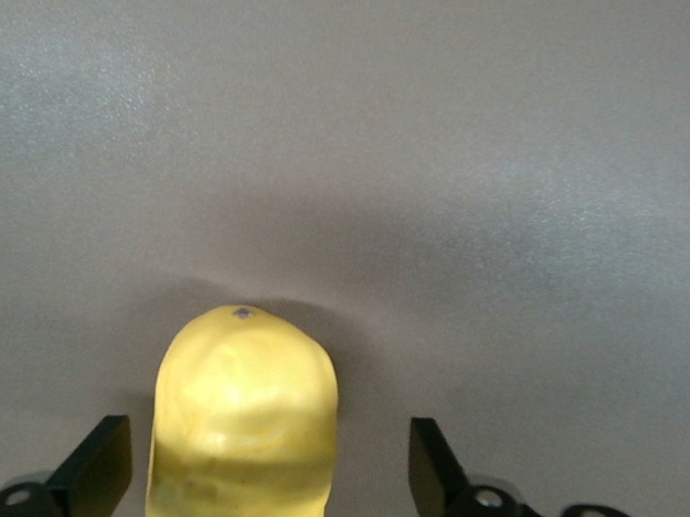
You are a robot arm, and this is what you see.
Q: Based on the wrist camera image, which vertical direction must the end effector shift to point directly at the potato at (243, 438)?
up
